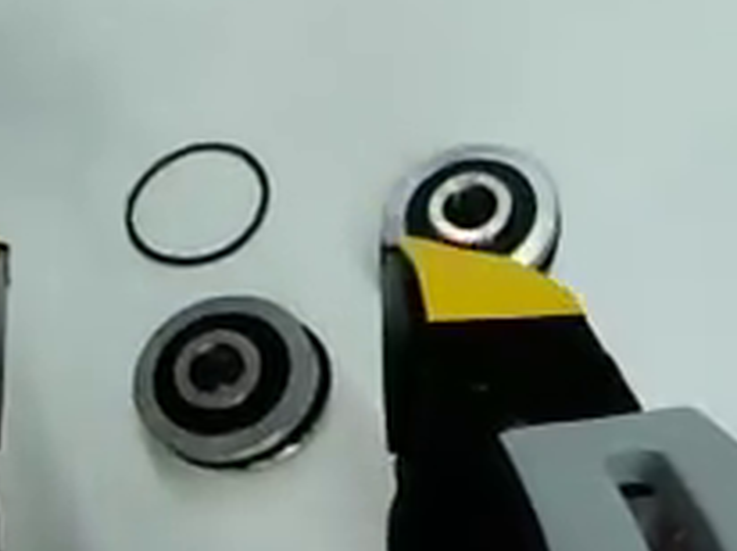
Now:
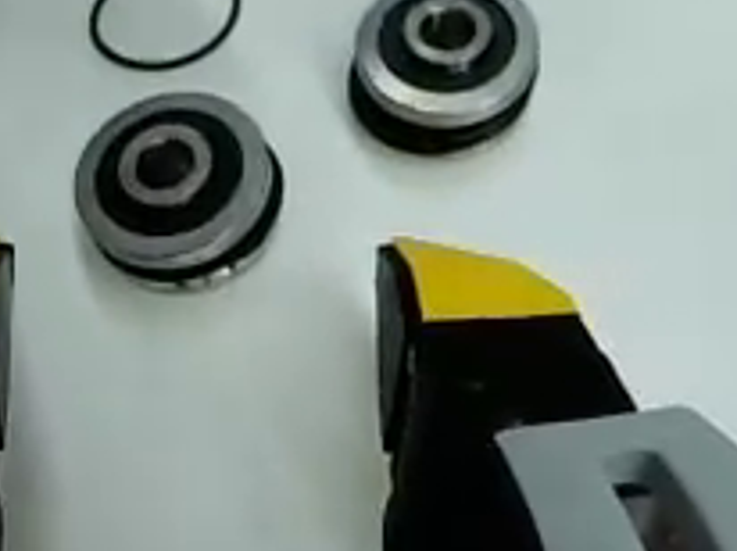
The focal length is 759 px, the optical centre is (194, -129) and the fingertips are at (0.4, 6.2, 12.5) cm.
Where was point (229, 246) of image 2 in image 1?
[283, 436]
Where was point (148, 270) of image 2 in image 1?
[210, 462]
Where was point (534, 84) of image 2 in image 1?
[556, 241]
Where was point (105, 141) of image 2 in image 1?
[158, 348]
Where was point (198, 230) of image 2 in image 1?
[254, 427]
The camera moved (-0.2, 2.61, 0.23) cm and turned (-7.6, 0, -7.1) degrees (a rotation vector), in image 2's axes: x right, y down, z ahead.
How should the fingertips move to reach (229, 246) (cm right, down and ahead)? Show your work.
In image 1: (283, 436)
Lens distortion: too large to triangulate
Estimated depth ≈ 13.5 cm
Right of the camera ≈ 0.7 cm
Down from the camera ≈ 7.3 cm
From the fingertips = (right, down, depth) − fingertips = (0.7, 7.3, 13.5) − (0.4, 6.2, 12.5) = (0.3, 1.1, 1.0) cm
Between the fingers? maybe
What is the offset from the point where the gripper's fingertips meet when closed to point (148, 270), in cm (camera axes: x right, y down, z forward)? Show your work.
In image 1: (210, 462)
Lens distortion: too large to triangulate
Estimated depth ≈ 13.5 cm
Right of the camera ≈ -0.9 cm
Down from the camera ≈ 7.9 cm
From the fingertips = (right, down, depth) − fingertips = (-0.9, 7.9, 13.5) − (0.4, 6.2, 12.5) = (-1.3, 1.7, 1.0) cm
Between the fingers? maybe
